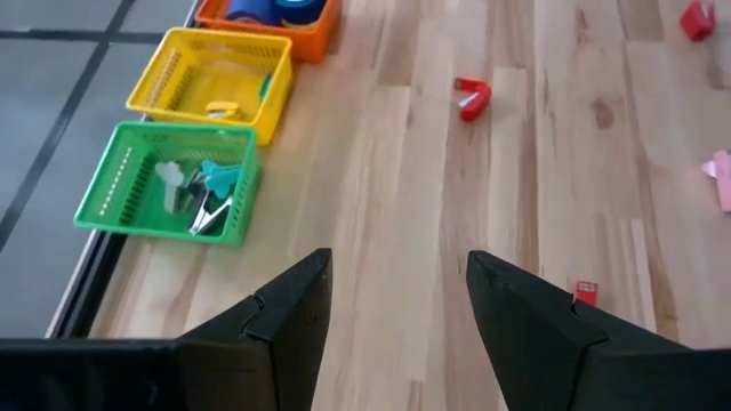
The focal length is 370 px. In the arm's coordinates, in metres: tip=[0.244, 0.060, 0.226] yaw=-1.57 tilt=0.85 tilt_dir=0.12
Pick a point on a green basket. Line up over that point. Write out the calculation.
Green basket: pixel (120, 209)
Going straight down, the gripper lands at: (417, 360)
Gap right in the image: about -0.289 m
Gap up in the image: about 0.142 m
Image right, in the arm's axes = (cos(yaw), sin(yaw)) = (cos(-1.57), sin(-1.57)) = (0.001, -1.000)
Image up, in the arm's axes = (-sin(yaw), cos(yaw)) = (1.000, 0.001)
Move = gap right * image right + gap up * image up = -0.289 * (0.001, -1.000) + 0.142 * (1.000, 0.001) = (0.142, 0.289) m
New position = tip + move = (0.244, 0.060) + (0.142, 0.289) = (0.386, 0.349) m
Distance to move = sqrt(0.142^2 + 0.289^2) = 0.322 m
Lined up to begin with (within 0.02 m)? 0.322 >= 0.02, so no
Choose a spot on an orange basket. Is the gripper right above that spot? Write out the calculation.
Orange basket: pixel (311, 40)
Going straight down, the gripper lands at: (417, 360)
Gap right in the image: about -0.094 m
Gap up in the image: about 0.321 m
Image right, in the arm's axes = (cos(yaw), sin(yaw)) = (cos(-1.57), sin(-1.57)) = (0.001, -1.000)
Image up, in the arm's axes = (-sin(yaw), cos(yaw)) = (1.000, 0.001)
Move = gap right * image right + gap up * image up = -0.094 * (0.001, -1.000) + 0.321 * (1.000, 0.001) = (0.321, 0.094) m
New position = tip + move = (0.244, 0.060) + (0.321, 0.094) = (0.565, 0.154) m
Distance to move = sqrt(0.321^2 + 0.094^2) = 0.334 m
Lined up (within 0.02 m)? 0.334 >= 0.02, so no
